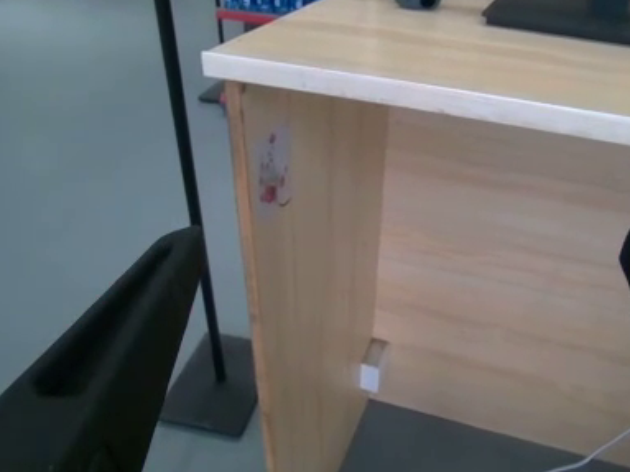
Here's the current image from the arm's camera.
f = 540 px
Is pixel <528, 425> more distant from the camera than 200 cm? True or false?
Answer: false
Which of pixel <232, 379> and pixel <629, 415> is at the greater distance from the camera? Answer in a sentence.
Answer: It would be pixel <232, 379>.
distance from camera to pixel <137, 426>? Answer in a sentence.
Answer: I'd estimate 9.4 cm.
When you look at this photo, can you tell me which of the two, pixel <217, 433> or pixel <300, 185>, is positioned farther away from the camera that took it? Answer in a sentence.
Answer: Pixel <217, 433> lies farther out.
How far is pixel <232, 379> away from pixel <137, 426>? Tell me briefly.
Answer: Best guess: 123.8 cm.
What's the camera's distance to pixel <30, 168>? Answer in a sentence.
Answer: It's about 212.7 cm away.
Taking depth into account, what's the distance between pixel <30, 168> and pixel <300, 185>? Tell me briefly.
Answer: ~186.4 cm
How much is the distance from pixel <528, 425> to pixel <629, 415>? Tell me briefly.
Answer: Best guess: 20.4 cm.
